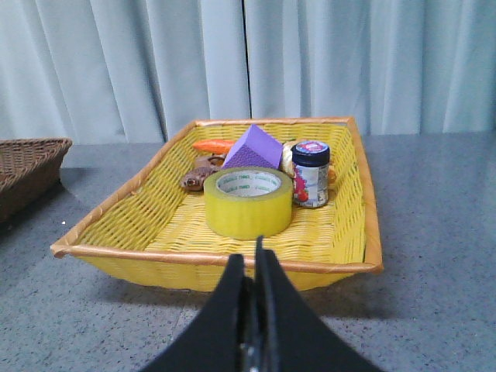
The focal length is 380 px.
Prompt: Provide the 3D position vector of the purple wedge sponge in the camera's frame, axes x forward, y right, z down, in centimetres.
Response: [52.6, 1.3, -3.7]

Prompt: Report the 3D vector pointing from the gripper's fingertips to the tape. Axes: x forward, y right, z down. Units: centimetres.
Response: [31.2, 0.0, -0.4]

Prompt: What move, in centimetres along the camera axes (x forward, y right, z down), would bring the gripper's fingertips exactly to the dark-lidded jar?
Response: [36.6, 8.1, -3.5]

